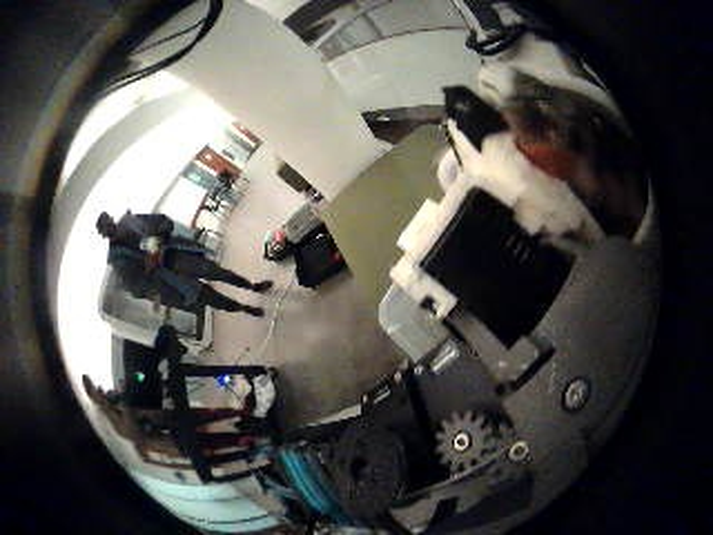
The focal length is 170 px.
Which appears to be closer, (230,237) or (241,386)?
(241,386)

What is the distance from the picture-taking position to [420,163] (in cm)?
60.8

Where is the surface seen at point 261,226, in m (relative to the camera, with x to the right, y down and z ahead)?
(-1.491, -0.597, 2.442)

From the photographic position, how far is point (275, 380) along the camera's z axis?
1.22 metres

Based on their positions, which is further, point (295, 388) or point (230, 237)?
point (230, 237)

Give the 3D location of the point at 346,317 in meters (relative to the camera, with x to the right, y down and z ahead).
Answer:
(-0.051, 0.379, 1.118)

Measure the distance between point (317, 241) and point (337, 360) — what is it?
971 mm

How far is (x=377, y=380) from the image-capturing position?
0.86 meters

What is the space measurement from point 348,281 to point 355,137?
0.98m

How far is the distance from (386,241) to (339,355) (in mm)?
871

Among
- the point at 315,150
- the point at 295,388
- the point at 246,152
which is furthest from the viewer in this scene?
the point at 246,152

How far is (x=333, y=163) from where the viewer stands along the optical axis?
95.6cm

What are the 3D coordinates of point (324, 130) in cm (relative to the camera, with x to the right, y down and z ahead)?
(-16.4, -73.3, 75.2)

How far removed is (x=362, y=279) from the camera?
1.884ft

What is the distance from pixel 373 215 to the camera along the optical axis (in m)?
0.64

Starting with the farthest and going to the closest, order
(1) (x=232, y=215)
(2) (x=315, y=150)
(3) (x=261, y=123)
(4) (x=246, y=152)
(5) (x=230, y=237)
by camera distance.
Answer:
1. (4) (x=246, y=152)
2. (1) (x=232, y=215)
3. (5) (x=230, y=237)
4. (2) (x=315, y=150)
5. (3) (x=261, y=123)

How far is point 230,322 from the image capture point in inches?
77.61

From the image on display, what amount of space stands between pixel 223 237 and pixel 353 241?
15.502ft

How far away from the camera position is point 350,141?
87.2cm

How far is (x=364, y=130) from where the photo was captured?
0.85 m

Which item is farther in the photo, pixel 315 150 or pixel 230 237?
pixel 230 237

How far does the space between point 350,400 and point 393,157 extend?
4.686 feet

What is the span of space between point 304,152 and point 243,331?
2.02m
